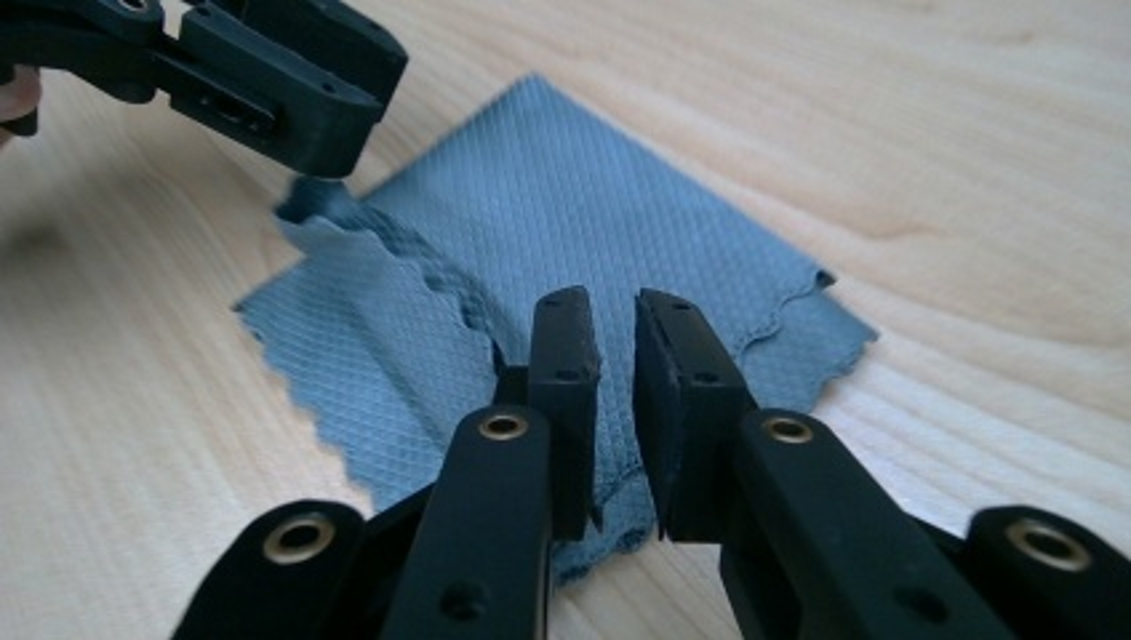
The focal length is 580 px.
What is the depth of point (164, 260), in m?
0.19
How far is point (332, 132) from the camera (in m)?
0.13
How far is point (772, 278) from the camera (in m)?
0.14
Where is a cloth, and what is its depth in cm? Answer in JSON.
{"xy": [534, 206], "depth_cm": 16.8}
